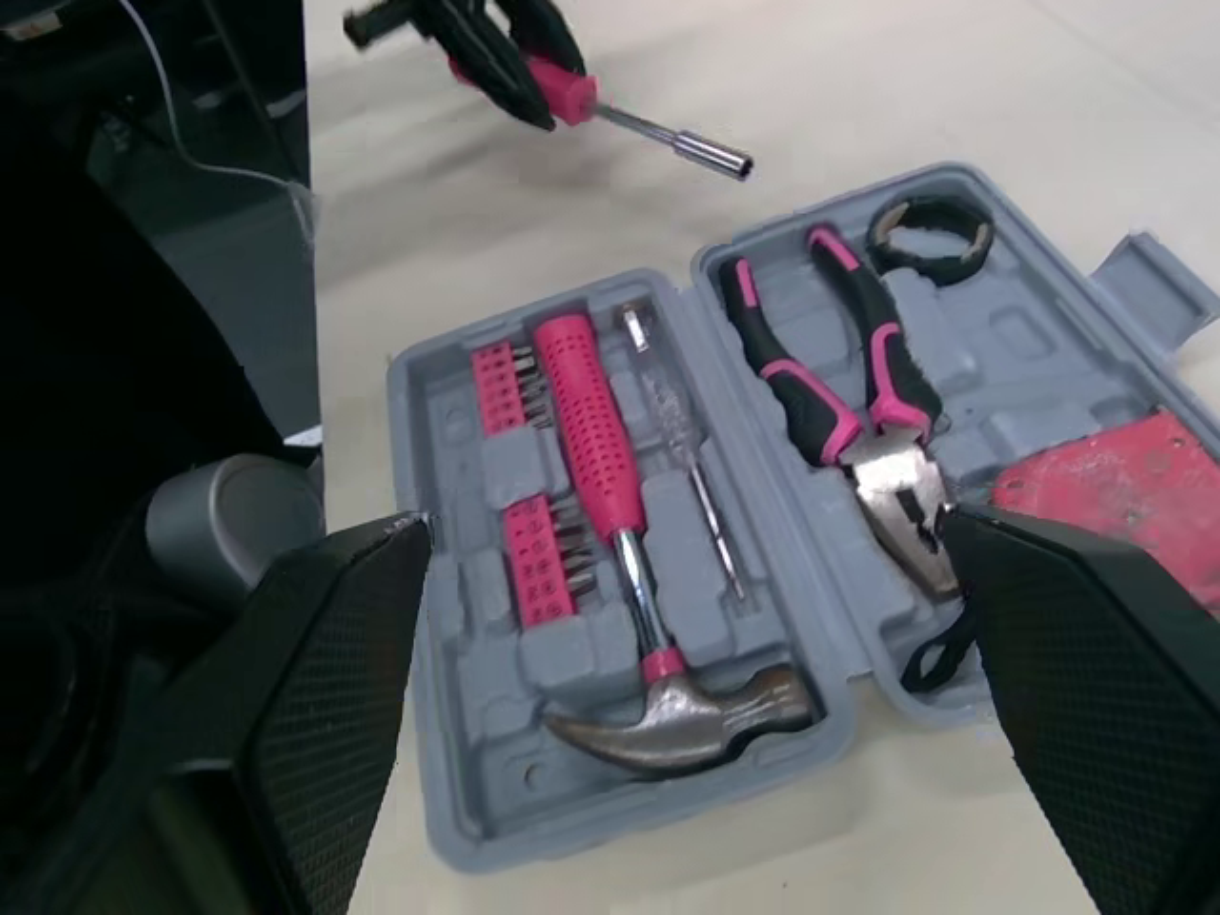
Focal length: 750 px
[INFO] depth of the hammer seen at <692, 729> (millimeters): 204
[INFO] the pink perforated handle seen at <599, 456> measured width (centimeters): 2
